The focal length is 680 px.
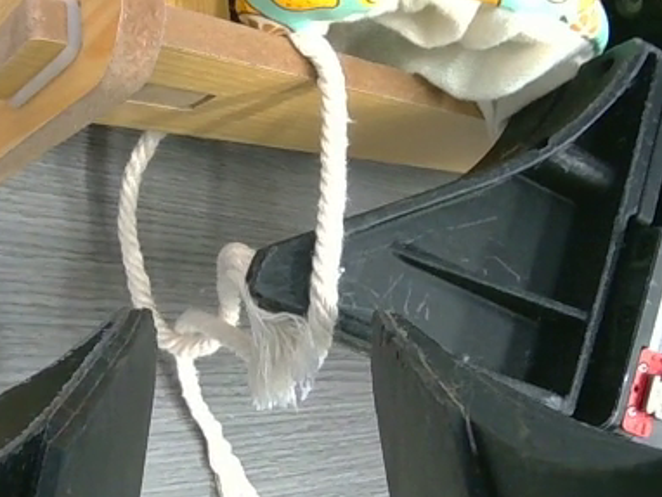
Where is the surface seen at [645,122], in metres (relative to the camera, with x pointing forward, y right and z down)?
(0.173, 0.077, -0.031)

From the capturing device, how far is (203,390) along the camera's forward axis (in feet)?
0.802

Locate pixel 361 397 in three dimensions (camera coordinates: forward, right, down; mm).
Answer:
(300, 13, 65)

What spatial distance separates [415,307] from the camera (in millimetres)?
162

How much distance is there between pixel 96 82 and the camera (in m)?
0.128

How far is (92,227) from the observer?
0.223m

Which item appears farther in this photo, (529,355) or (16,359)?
(16,359)

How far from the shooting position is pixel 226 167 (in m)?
0.267

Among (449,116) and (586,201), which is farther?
(449,116)

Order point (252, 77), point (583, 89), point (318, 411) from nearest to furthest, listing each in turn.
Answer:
point (252, 77), point (583, 89), point (318, 411)

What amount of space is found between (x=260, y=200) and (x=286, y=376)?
12.5 centimetres

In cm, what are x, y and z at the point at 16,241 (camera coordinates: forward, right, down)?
(20.4, -9.8, -0.2)

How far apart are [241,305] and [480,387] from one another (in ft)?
0.280

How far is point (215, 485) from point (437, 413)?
0.564 ft

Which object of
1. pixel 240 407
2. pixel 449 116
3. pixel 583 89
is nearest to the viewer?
pixel 583 89

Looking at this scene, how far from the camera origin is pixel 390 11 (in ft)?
0.551

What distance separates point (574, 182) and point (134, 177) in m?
0.135

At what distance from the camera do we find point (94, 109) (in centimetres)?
13.8

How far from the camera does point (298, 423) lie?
27.3 centimetres

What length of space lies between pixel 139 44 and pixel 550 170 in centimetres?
10.4

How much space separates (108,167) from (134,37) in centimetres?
11.5

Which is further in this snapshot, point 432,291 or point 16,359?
point 16,359

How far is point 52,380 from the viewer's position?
9.9cm
